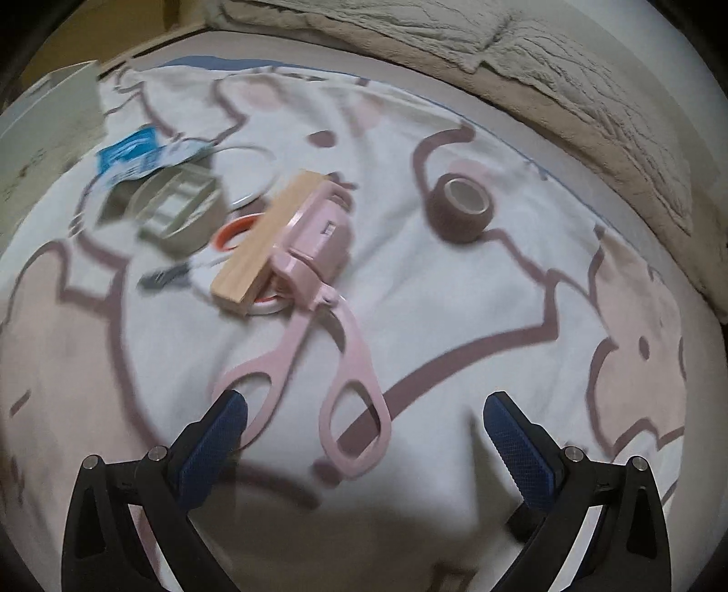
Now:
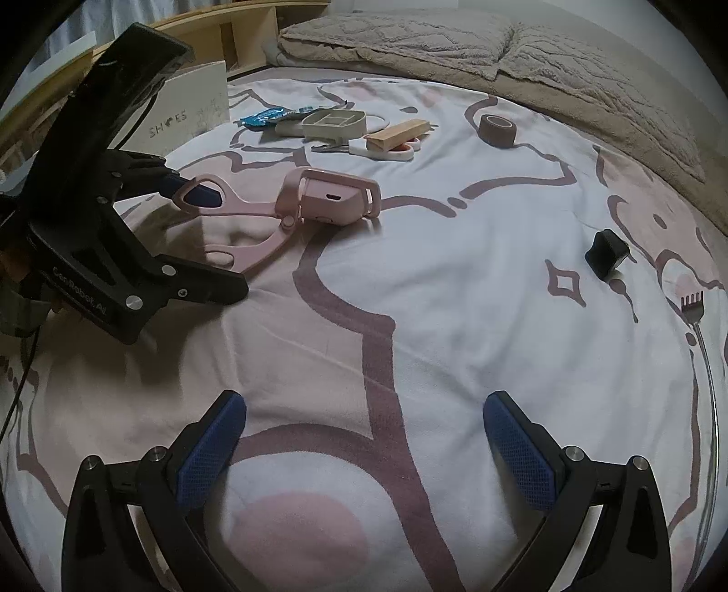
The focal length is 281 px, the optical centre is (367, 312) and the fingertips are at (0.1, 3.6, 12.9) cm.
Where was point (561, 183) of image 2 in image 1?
[533, 338]
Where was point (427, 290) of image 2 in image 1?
out of view
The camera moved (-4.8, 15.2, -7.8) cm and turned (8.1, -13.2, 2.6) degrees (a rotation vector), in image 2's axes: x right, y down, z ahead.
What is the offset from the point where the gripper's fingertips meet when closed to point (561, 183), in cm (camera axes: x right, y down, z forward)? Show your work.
In image 1: (533, 338)
Lens distortion: too large to triangulate
Depth ≈ 19.9 cm
Right of the camera ≈ 18.5 cm
Down from the camera ≈ -12.3 cm
Offset = (right, down, depth) − fingertips = (18.5, -12.3, 19.9) − (0.1, 3.6, 12.9) = (18.4, -15.9, 7.0) cm
Would the fingertips close on that exact spot? no
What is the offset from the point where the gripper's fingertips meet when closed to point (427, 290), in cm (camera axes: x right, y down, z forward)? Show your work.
In image 1: out of view, so can't triangulate
Depth ≈ 13.0 cm
Right of the camera = (x − centre x) × depth ÷ focal length = (427 − 367) × 13.0 ÷ 281 = 2.8 cm
Down from the camera = (y − centre y) × depth ÷ focal length = (290 − 312) × 13.0 ÷ 281 = -1.0 cm
Offset = (right, down, depth) − fingertips = (2.8, -1.0, 13.0) − (0.1, 3.6, 12.9) = (2.7, -4.6, 0.1) cm
Would the fingertips close on that exact spot? no
